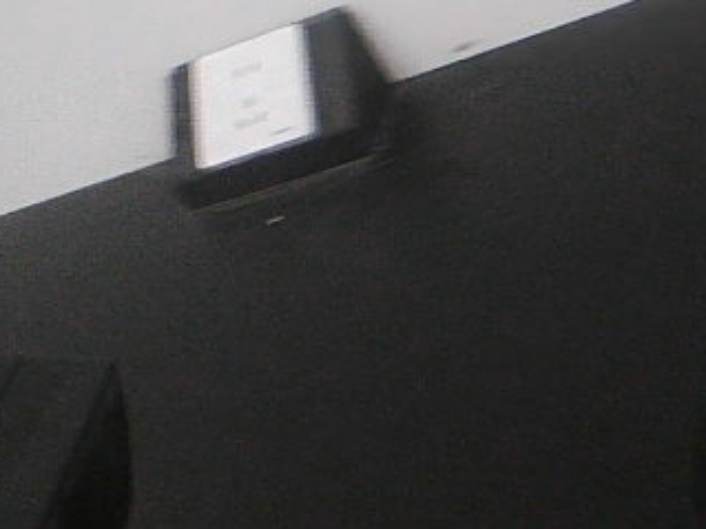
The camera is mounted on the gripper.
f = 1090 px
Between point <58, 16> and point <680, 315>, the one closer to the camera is point <680, 315>.
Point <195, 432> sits 547mm from the camera.
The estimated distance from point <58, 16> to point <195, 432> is 353mm.
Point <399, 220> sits 604mm from the camera.
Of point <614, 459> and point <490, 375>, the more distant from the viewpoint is point <490, 375>.
